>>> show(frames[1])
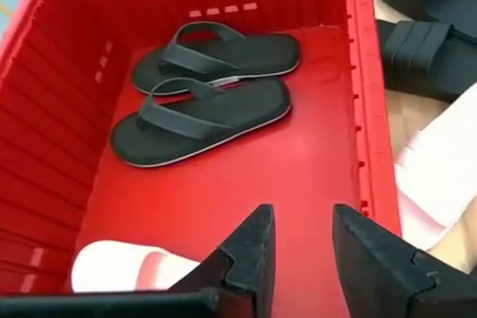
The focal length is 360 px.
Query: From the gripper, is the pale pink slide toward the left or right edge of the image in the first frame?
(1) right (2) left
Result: (1) right
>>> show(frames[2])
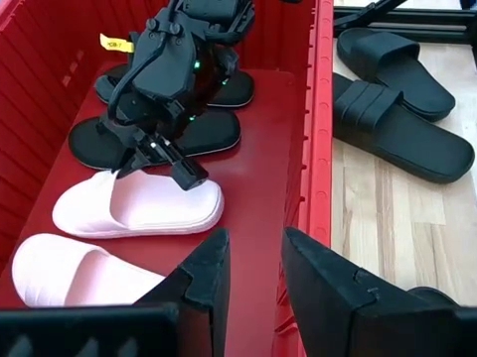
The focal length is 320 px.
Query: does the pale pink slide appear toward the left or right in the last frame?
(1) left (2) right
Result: (1) left
